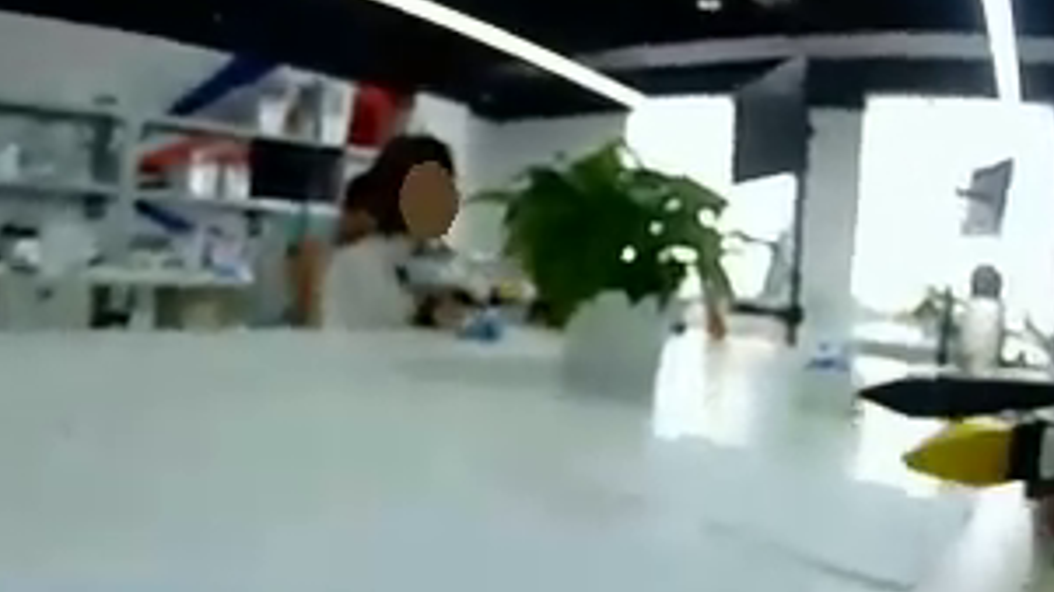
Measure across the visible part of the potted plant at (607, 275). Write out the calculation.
Actual span ≈ 26.0 cm
Edges: (540, 306), (719, 224)
Span in the image = √((719 − 540)² + (306 − 224)²) = 197 px
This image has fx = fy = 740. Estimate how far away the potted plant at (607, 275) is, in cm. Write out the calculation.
Distance from the camera = focal length × actual span ÷ span in the image = 740 × 26.0 ÷ 197 = 97.7 cm
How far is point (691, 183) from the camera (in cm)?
90.4
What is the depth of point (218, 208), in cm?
532.0
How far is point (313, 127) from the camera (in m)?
5.652
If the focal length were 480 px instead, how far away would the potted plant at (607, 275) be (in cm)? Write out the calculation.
Distance from the camera = focal length × actual span ÷ span in the image = 480 × 26.0 ÷ 197 = 63.4 cm
